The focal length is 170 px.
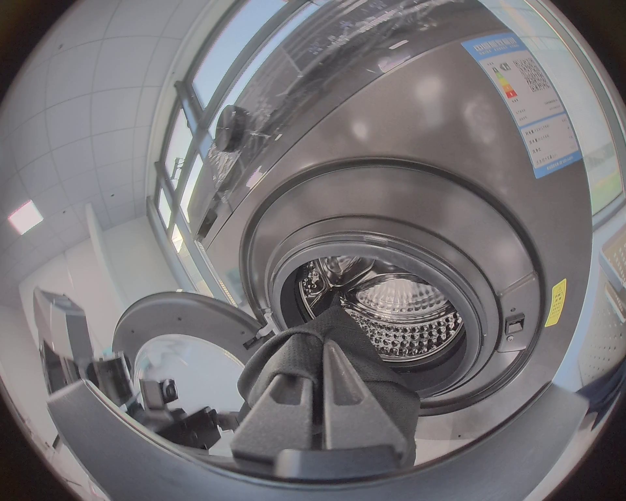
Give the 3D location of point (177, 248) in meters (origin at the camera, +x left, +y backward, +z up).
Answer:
(2.792, -2.892, 0.028)

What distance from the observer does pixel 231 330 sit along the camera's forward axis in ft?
0.952

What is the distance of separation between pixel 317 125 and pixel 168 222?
3901 mm

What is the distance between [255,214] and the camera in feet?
0.713

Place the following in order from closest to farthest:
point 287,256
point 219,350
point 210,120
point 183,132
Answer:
1. point 287,256
2. point 219,350
3. point 210,120
4. point 183,132

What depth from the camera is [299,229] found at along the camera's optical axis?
0.200 m

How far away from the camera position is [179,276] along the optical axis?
3.000 meters

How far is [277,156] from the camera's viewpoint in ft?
0.523

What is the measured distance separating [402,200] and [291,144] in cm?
11.4

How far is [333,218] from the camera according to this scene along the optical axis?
172 millimetres

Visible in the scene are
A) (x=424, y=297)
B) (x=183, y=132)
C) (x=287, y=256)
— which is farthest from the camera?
(x=183, y=132)

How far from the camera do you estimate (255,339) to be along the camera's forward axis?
304 mm

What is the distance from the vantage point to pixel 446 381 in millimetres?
160

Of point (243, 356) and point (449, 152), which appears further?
point (243, 356)

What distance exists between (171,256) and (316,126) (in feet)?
13.586

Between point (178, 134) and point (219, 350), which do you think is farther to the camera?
point (178, 134)

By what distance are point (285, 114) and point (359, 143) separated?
7.8cm

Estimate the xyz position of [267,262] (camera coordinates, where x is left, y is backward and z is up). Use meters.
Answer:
(0.073, -0.262, -0.021)

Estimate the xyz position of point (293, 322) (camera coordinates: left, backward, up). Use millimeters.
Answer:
(39, -318, -144)

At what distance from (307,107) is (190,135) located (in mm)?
2096

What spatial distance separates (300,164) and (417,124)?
0.348ft

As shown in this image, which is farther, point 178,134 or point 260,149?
point 178,134

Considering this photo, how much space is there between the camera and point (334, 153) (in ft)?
0.433
